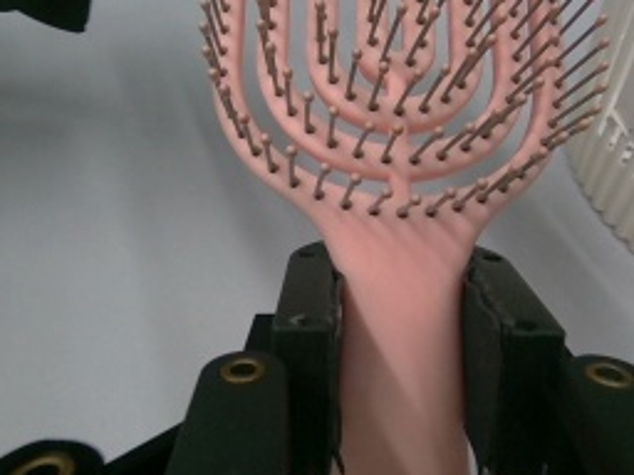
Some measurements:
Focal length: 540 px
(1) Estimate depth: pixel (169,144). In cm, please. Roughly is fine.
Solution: Around 26 cm.
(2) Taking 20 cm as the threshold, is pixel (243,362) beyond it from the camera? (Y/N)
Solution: N.
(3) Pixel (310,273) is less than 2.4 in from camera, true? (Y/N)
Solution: N.
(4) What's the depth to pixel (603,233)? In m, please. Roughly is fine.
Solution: Around 0.20 m.
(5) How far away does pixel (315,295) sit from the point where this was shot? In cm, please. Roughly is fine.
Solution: Around 8 cm.
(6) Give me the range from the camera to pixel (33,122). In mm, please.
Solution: Around 275 mm.
